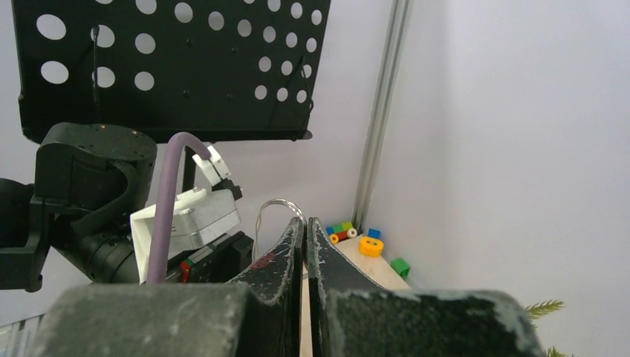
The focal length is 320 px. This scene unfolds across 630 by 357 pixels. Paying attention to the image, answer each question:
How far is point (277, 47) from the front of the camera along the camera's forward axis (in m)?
0.493

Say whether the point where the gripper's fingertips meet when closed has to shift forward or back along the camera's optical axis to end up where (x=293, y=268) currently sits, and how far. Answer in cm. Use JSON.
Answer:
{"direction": "back", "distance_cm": 6.0}

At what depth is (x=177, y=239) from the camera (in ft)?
0.615

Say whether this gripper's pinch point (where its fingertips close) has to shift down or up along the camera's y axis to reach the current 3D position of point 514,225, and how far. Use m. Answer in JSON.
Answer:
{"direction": "down", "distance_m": 0.060}

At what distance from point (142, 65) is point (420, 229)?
0.656 m

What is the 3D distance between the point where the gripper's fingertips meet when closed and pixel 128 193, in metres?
0.156

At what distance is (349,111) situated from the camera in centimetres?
75.6

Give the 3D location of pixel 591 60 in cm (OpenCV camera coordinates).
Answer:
(37.5, -16.2, 43.0)

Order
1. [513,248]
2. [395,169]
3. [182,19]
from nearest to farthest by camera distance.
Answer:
1. [182,19]
2. [513,248]
3. [395,169]

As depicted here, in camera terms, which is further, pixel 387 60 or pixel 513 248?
pixel 387 60

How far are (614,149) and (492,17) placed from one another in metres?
0.273

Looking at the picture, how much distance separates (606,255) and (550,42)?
1.049 ft

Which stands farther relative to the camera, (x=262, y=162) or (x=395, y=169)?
(x=395, y=169)

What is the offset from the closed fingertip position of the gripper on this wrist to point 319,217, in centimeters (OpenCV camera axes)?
(1.7, 8.3, 75.6)

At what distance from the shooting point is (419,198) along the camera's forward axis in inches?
29.87

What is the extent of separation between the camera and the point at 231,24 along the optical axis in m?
0.431

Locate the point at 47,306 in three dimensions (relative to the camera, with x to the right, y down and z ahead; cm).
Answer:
(-53.9, 25.3, 63.8)

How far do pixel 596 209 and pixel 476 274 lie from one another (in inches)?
10.37

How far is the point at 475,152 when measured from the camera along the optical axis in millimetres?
608

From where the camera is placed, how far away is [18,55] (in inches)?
12.05

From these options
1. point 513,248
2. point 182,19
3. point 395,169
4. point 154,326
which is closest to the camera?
point 154,326

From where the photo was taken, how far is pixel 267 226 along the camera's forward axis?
81.9cm

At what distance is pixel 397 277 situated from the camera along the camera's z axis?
81.2cm

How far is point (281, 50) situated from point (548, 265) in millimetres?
563

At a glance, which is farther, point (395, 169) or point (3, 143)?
point (395, 169)

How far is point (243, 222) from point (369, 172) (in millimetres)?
357

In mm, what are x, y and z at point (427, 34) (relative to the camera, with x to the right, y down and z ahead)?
(227, -295, 645)
